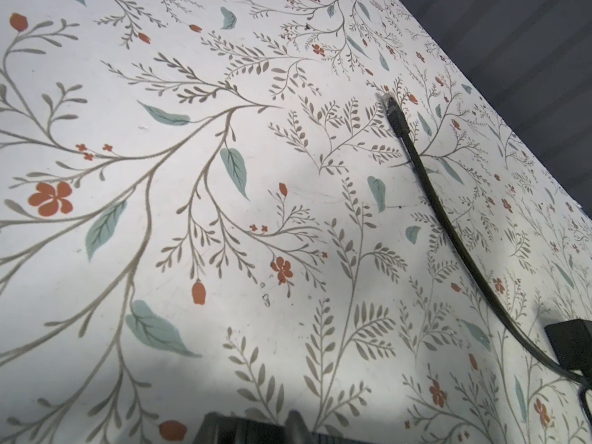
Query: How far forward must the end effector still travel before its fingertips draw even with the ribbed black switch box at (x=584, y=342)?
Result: 11.9 centimeters
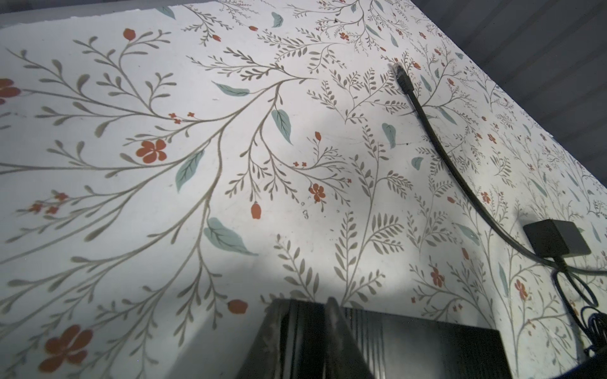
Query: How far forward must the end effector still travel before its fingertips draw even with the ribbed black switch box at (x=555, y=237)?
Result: 11.2 centimeters
